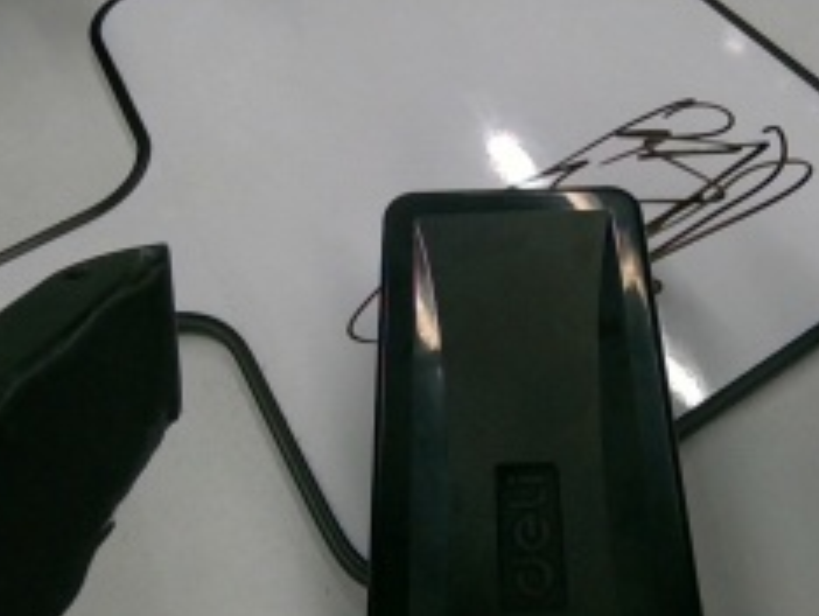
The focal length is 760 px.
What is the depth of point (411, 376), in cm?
13.1
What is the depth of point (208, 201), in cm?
19.6
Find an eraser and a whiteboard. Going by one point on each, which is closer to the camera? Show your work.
Eraser: pixel (516, 407), depth ~ 12.7 cm
Whiteboard: pixel (421, 57), depth ~ 22.1 cm
Depths: 12.7 < 22.1
Answer: eraser
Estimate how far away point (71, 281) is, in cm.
7.6
